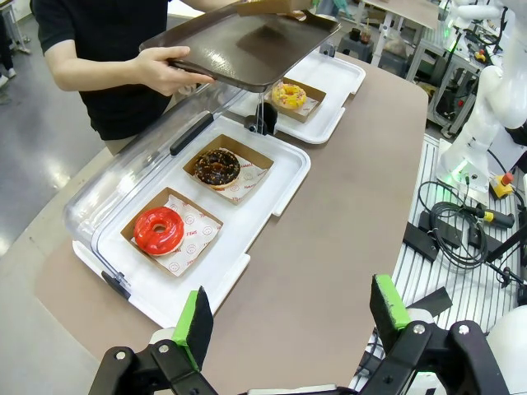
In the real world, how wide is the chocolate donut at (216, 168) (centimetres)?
9.6 cm
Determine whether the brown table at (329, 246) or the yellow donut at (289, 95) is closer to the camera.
the brown table
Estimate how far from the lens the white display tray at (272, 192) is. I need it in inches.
23.6 in
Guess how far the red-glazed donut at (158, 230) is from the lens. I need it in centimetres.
50.8 cm
